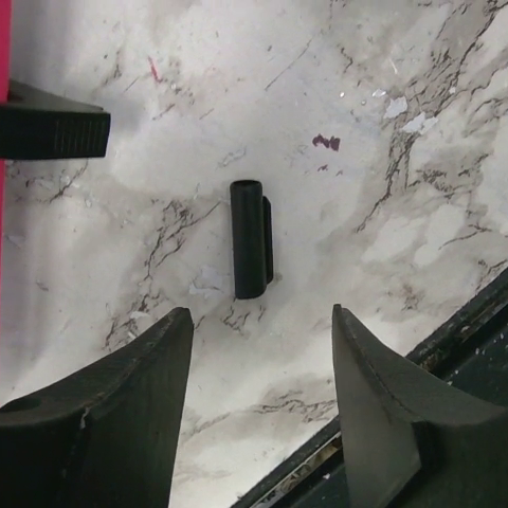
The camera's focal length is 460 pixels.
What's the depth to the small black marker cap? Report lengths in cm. ~15.8 cm
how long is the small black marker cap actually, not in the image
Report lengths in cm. ~4.2 cm
